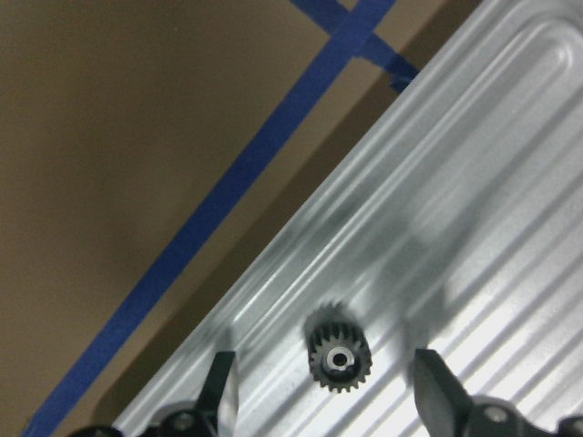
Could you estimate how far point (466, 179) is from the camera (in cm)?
14.7

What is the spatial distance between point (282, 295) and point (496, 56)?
0.359 ft

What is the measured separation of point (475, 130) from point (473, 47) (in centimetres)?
2.7

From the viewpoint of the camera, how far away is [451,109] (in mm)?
144

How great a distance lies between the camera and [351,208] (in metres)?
0.149

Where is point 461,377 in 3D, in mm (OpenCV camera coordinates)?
(61, 58, 154)

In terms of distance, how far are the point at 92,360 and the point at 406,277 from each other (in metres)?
0.122

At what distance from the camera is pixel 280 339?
15.5cm

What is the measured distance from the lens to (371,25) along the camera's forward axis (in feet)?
0.471

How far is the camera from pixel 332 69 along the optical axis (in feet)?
0.478

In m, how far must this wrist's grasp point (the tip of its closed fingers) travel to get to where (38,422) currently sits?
0.114

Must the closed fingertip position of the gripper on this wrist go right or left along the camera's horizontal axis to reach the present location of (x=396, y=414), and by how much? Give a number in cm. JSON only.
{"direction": "right", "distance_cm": 2.6}

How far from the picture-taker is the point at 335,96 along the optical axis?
147mm

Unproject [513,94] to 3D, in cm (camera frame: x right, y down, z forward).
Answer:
(7.4, -4.2, 14.3)

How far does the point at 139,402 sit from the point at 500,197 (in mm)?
149

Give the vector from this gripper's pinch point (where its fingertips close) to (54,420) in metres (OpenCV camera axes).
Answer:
(-0.105, 0.021, 0.004)

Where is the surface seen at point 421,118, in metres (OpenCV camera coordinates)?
(0.044, -0.034, 0.144)

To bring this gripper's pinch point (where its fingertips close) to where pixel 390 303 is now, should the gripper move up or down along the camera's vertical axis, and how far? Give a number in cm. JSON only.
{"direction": "up", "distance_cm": 2.7}

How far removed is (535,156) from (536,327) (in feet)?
0.199

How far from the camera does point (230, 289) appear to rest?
0.505 feet

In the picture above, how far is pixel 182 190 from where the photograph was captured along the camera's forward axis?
15.2cm
